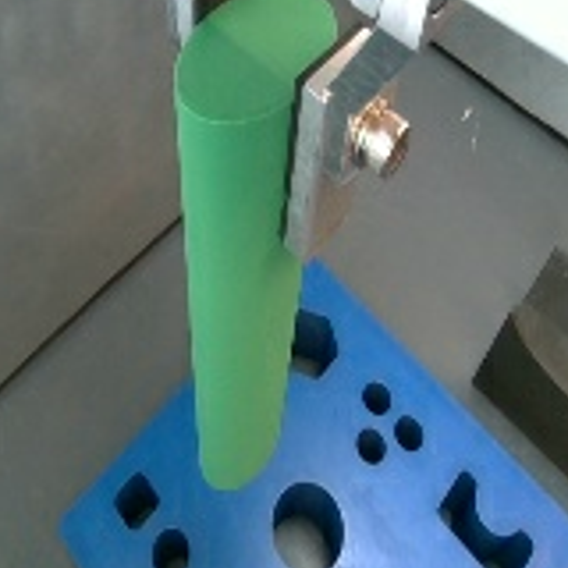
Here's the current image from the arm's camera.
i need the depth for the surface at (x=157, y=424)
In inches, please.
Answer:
~14.0 in
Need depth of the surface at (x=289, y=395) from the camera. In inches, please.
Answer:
~14.7 in
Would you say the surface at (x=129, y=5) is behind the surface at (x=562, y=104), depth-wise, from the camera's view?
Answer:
No
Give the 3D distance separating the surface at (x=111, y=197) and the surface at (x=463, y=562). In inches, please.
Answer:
~12.7 in
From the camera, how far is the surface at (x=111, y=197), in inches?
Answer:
~17.7 in
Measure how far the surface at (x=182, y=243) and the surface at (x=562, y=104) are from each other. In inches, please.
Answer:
~15.0 in
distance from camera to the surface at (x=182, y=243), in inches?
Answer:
~19.1 in
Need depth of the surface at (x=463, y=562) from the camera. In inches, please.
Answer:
~13.2 in
